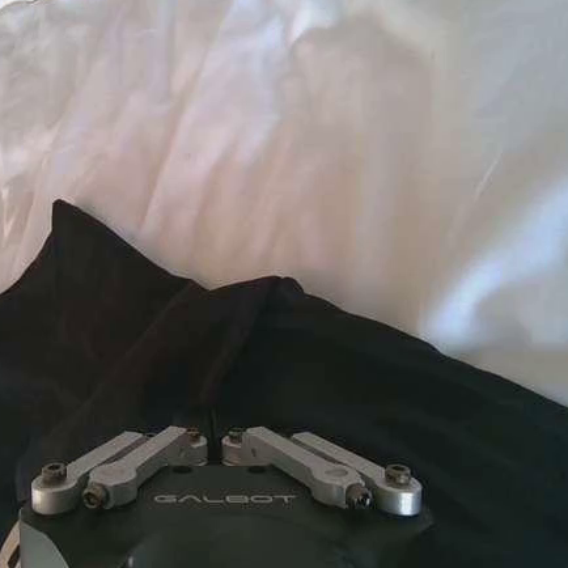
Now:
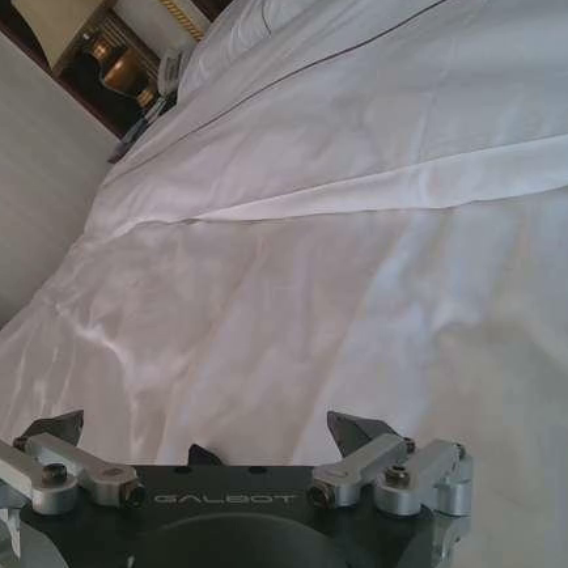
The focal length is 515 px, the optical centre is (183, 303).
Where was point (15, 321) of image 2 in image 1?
out of view
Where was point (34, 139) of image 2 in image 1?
out of view
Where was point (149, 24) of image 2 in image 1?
out of view
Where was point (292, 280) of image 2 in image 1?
[155, 22]
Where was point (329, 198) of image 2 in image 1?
out of view
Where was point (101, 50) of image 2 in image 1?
out of view
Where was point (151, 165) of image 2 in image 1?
out of view
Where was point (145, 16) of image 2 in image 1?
out of view
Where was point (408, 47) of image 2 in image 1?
out of view
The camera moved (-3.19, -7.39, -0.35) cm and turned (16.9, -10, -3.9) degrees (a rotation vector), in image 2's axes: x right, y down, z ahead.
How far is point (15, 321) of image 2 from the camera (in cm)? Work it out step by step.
In image 1: out of view, so can't triangulate
Estimated depth ~ 150.0 cm
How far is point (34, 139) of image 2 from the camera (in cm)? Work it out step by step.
In image 1: out of view, so can't triangulate
Estimated depth ~ 337.8 cm
